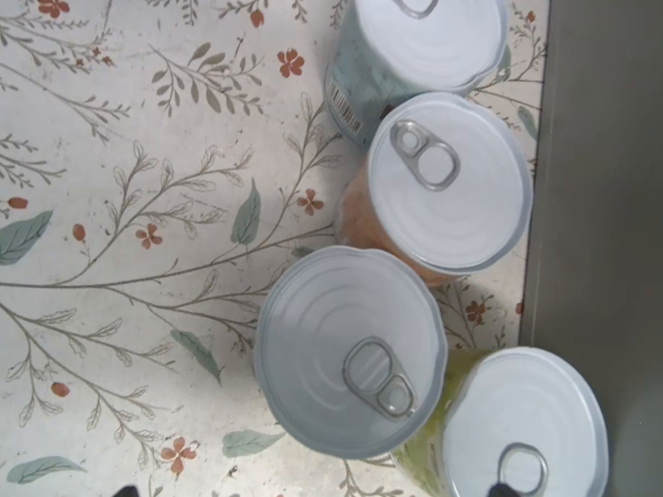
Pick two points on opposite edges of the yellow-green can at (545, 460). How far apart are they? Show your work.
True size ≈ 7.7 cm
Edge pixels: (440, 398), (603, 494)
Size in the image = sqrt((603 - 440)^2 + (494 - 398)^2) = 189 px
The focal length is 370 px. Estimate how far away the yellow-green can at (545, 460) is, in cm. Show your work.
Distance from the camera = focal length * true size / size in the image = 370 * 7.7 / 189 = 15.1 cm
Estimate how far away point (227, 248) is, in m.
0.196
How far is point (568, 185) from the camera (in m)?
0.206
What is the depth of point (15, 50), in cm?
18.8
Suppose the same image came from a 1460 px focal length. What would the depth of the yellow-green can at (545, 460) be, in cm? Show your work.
Distance from the camera = focal length * true size / size in the image = 1460 * 7.7 / 189 = 59.5 cm
